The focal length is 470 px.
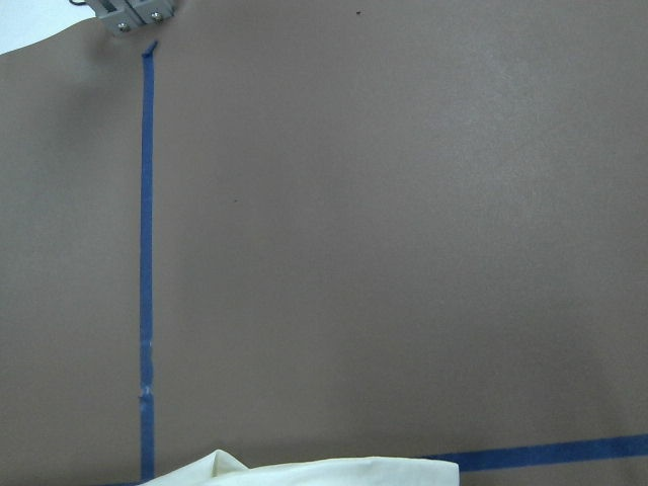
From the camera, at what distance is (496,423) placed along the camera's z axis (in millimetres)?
260

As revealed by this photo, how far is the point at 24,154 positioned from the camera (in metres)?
0.416

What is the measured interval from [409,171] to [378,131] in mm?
40

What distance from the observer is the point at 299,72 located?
1.198ft

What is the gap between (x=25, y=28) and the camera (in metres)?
0.466

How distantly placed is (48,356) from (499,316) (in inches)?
12.60

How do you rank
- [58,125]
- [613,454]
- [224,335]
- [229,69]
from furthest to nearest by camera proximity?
1. [58,125]
2. [229,69]
3. [224,335]
4. [613,454]

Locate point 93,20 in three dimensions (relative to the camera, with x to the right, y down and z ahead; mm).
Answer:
(-220, -210, 443)

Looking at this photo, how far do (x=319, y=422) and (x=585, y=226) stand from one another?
0.651ft

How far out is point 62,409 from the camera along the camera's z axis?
0.332 metres

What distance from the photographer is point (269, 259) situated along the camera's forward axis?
32.5 centimetres

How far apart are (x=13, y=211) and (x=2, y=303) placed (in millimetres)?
80

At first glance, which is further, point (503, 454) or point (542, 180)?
point (542, 180)

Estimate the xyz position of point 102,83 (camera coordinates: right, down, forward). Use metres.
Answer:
(-0.198, -0.141, 0.416)

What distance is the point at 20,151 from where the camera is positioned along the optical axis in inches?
16.46

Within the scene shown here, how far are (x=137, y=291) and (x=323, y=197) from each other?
154 mm

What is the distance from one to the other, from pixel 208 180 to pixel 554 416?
27.7 cm

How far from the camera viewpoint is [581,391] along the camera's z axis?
254mm

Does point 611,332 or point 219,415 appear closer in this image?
point 611,332

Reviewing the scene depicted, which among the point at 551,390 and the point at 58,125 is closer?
the point at 551,390

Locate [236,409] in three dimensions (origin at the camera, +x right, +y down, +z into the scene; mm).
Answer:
(-57, 108, 300)

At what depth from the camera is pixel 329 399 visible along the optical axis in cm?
28.7

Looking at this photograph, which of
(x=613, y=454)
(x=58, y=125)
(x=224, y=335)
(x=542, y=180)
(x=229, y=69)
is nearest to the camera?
(x=613, y=454)
